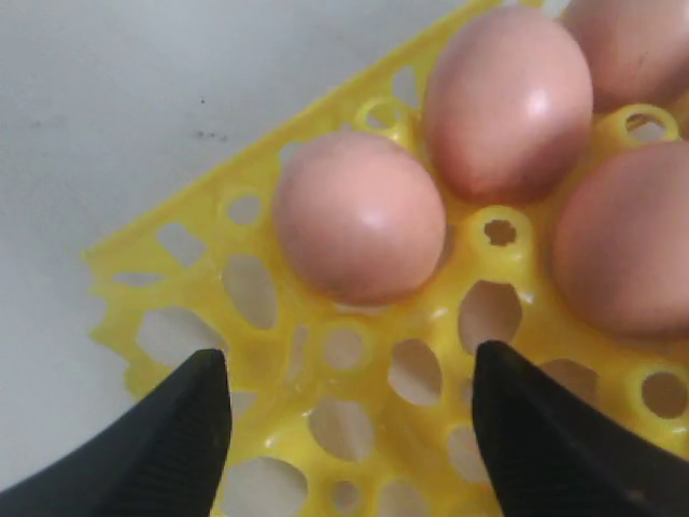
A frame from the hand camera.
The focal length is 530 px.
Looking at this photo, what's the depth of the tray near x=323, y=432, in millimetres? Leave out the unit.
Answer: 159
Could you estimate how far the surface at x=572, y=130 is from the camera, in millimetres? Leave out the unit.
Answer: 124
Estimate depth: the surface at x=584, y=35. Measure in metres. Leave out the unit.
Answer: 0.143
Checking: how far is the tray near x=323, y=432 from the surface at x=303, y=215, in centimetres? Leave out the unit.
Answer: 7.2
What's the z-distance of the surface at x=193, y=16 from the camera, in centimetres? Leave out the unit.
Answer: 24.7
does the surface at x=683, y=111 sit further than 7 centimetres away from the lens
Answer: Yes
